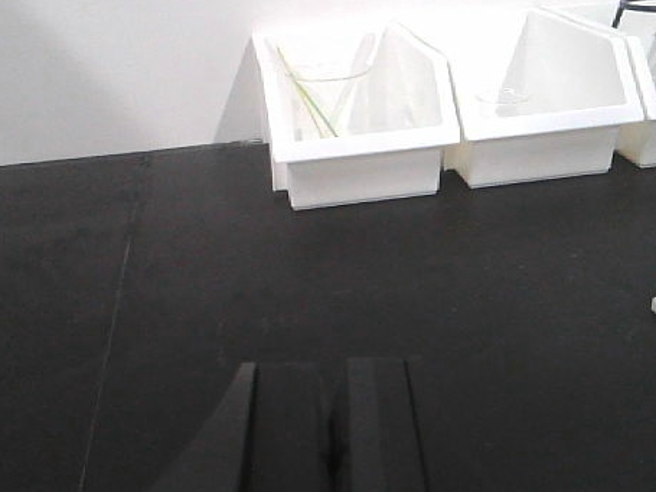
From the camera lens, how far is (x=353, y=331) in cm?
44.4

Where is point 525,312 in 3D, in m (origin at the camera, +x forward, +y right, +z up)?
(0.450, 0.125, -0.042)

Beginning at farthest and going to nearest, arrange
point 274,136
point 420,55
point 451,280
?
point 420,55 → point 274,136 → point 451,280

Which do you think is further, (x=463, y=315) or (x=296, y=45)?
(x=296, y=45)

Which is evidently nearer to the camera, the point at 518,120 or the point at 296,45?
the point at 518,120

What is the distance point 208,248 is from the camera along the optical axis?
0.556m

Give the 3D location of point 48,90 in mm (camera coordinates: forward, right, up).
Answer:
(736, -292, 163)

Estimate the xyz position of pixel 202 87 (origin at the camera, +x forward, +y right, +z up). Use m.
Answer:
(0.758, -0.135, 0.172)

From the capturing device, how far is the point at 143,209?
2.069ft

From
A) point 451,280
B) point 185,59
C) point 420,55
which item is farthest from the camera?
point 185,59

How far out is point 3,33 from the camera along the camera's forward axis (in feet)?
2.311

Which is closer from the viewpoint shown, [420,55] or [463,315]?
[463,315]

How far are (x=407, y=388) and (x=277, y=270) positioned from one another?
1.369 feet

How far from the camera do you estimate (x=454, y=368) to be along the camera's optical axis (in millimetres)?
405

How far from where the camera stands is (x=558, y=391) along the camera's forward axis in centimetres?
38.2

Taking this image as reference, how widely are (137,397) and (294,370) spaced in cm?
31.3

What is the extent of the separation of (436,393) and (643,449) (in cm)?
10.3

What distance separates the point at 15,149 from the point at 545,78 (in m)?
0.567

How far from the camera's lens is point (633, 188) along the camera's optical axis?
60.6cm

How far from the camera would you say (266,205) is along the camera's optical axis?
0.623 m

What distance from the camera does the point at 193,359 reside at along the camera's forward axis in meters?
0.427

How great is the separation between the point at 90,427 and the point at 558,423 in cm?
24.4

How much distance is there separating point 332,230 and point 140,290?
159mm
